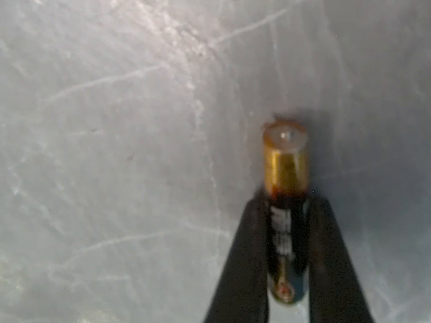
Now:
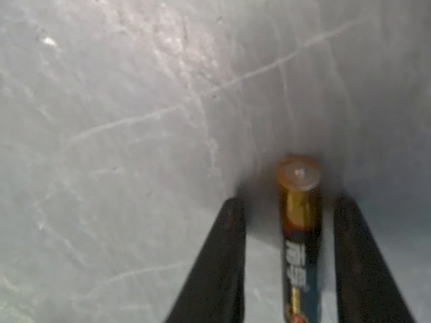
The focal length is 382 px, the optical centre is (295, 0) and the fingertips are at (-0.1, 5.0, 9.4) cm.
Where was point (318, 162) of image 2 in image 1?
[306, 126]
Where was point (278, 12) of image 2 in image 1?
out of view
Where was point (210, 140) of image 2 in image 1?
[195, 102]
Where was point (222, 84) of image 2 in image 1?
[209, 41]
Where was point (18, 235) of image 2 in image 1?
out of view
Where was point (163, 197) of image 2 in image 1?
[144, 161]
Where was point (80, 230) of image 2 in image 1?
[57, 196]
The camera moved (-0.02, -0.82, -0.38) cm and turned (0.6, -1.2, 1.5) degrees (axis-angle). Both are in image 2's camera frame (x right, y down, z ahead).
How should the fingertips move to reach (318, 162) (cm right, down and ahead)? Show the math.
Match in image 1: (306, 126)
Lens distortion: small, but non-square pixels can throw off triangulation
Depth by eye ≈ 9.3 cm
Right of the camera ≈ 0.6 cm
Down from the camera ≈ 3.7 cm
From the fingertips = (right, down, depth) − fingertips = (0.6, 3.7, 9.3) − (-0.1, 5.0, 9.4) = (0.7, -1.3, -0.1) cm
Between the fingers? maybe
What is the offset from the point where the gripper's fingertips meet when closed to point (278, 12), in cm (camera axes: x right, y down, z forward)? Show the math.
Match in image 1: out of view, so can't triangulate
Depth by eye ≈ 8.3 cm
Right of the camera = (x − centre x) × depth / focal length = (278 − 295) × 8.3 / 382 = -0.4 cm
Down from the camera = (y − centre y) × depth / focal length = (12 − 0) × 8.3 / 382 = 0.3 cm
From the fingertips = (right, down, depth) − fingertips = (-0.4, 0.3, 8.3) − (-0.1, 5.0, 9.4) = (-0.3, -4.7, -1.1) cm
Between the fingers? no
